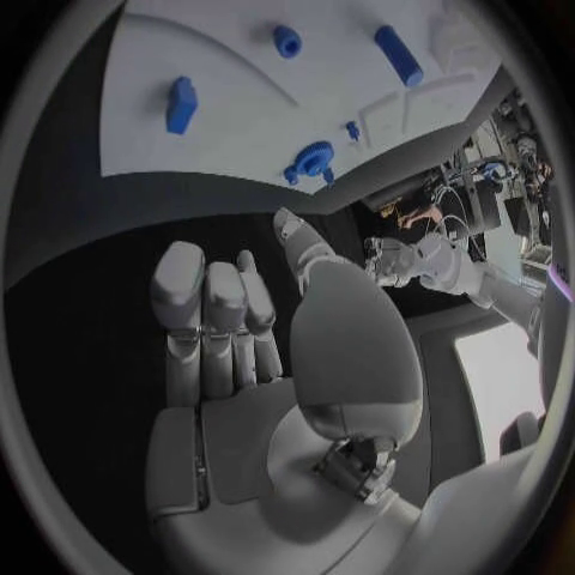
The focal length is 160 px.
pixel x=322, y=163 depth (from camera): 0.20 m
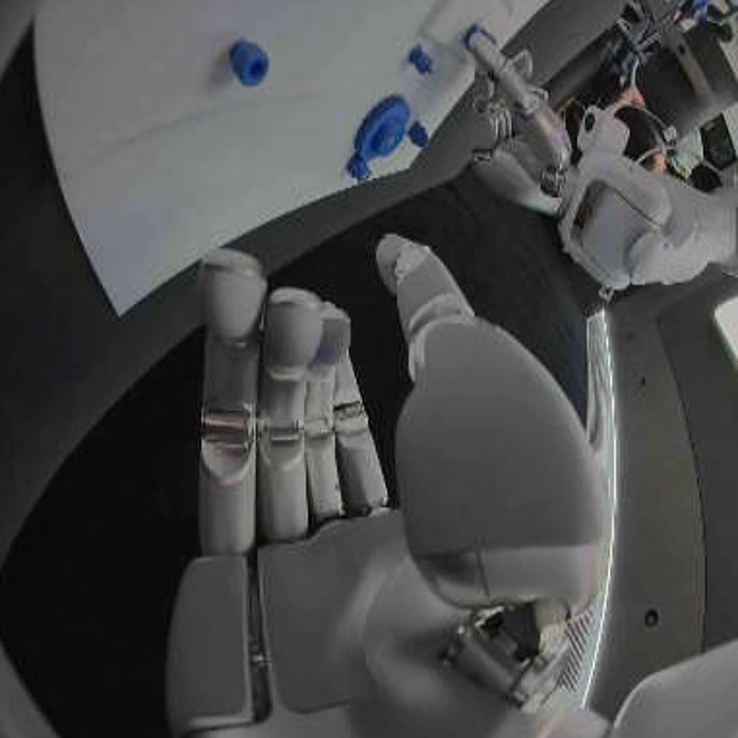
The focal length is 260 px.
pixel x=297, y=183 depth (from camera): 0.20 m
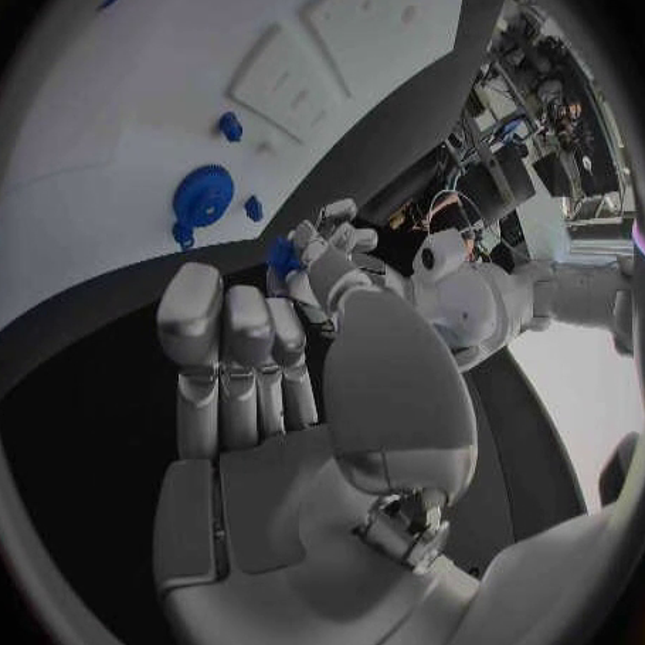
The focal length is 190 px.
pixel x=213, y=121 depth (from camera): 0.10 m
